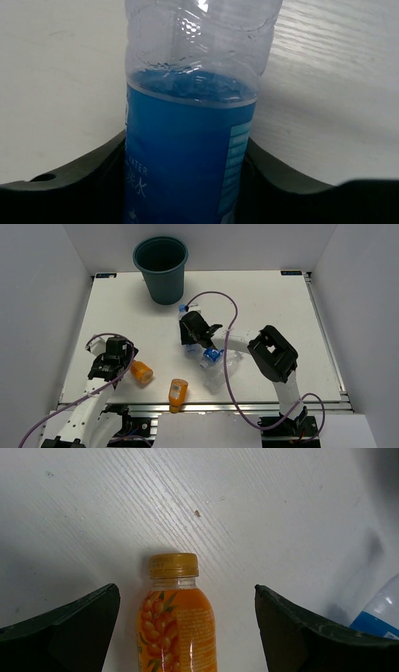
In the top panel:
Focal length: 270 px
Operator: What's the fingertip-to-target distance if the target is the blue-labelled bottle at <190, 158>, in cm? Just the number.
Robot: 5.9
